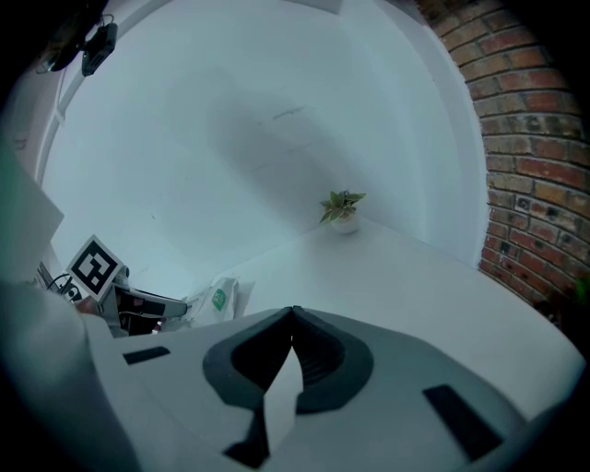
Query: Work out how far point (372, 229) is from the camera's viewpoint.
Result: 251 mm
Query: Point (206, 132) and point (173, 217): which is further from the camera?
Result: Point (173, 217)
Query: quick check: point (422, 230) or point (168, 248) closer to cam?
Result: Point (168, 248)
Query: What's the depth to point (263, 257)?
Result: 351 mm
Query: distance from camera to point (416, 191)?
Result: 366 mm
